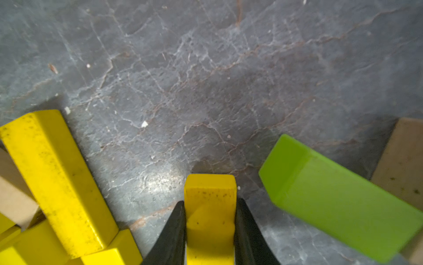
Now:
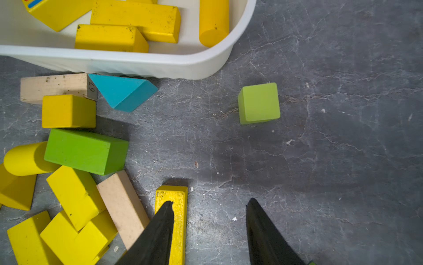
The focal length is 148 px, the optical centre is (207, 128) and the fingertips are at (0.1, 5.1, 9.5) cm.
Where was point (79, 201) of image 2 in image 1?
out of view
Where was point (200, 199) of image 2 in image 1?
[86, 119]
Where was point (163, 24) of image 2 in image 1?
out of view
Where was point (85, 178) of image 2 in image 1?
out of view
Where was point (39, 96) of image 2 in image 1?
out of view
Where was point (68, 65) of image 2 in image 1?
out of view
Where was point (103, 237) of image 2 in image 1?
out of view
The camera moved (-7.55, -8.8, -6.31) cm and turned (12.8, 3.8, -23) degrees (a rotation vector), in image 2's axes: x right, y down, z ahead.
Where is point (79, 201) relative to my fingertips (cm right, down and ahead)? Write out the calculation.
Same point in image 1: out of view, so can't triangulate
Depth by eye ≈ 14.8 cm
Right of the camera ≈ -12.9 cm
Down from the camera ≈ 6.8 cm
From the fingertips = (right, down, depth) - fingertips = (-12.9, 6.8, 14.8) - (0.1, 5.1, 9.5) = (-13.0, 1.7, 5.3) cm
Between the fingers? no
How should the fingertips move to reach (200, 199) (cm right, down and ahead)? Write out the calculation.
Same point in image 1: (86, 119)
Lens distortion: small
Corrected for the turn = (86, 119) rotated by (-12.8, -3.8, 23) degrees = (80, 101)
Disparity in x = 80 - 200 = -120 px
Pixels from centre = 80 - 207 = -127 px
Depth = (focal length × move right - pixels from centre × move ahead) / disparity = (148 × (-7.55) - (-127) × (-6.31)) / (-120) = (-1117.4 - 801.37) / (-120) = -1918.77 / (-120) = 16.0 cm
Right of the camera ≈ -0.8 cm
Down from the camera ≈ 7.2 cm
From the fingertips = (right, down, depth) - fingertips = (-0.8, 7.2, 16.0) - (0.1, 5.1, 9.5) = (-0.9, 2.1, 6.5) cm
Between the fingers? no
